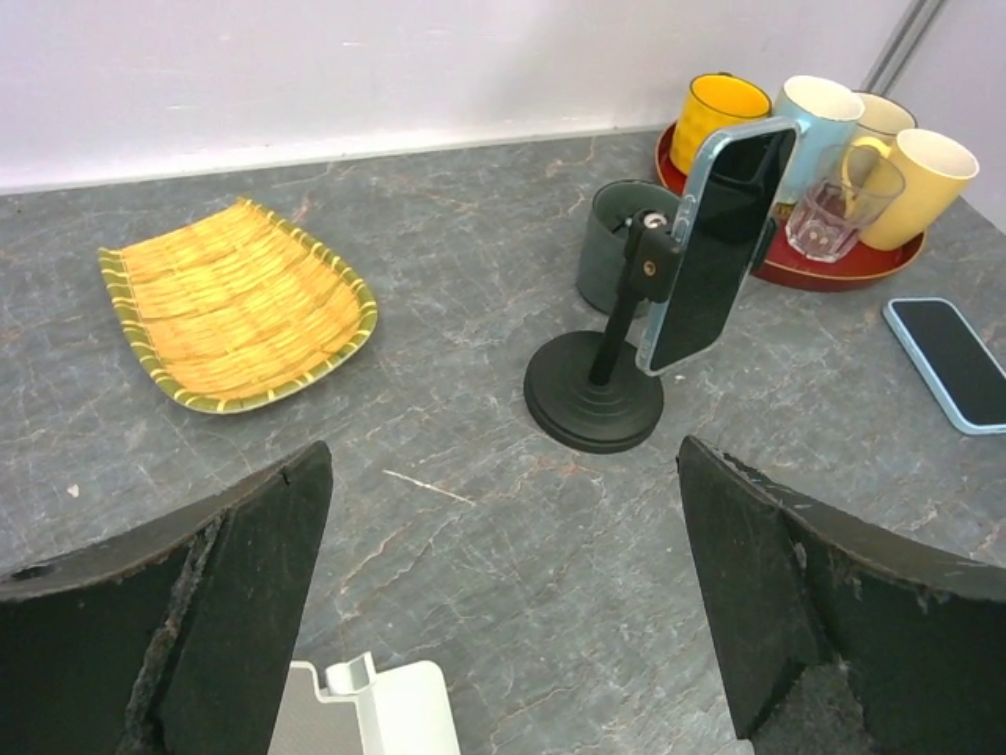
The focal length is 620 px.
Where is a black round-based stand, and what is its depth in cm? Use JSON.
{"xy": [591, 417], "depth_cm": 46.3}
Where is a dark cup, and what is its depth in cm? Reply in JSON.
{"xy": [620, 200], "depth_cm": 53.1}
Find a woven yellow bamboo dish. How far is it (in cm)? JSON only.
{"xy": [239, 310], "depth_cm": 49.5}
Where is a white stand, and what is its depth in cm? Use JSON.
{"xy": [393, 711], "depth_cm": 34.0}
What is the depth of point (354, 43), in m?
0.59
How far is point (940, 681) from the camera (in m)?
0.06
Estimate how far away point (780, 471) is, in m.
0.48
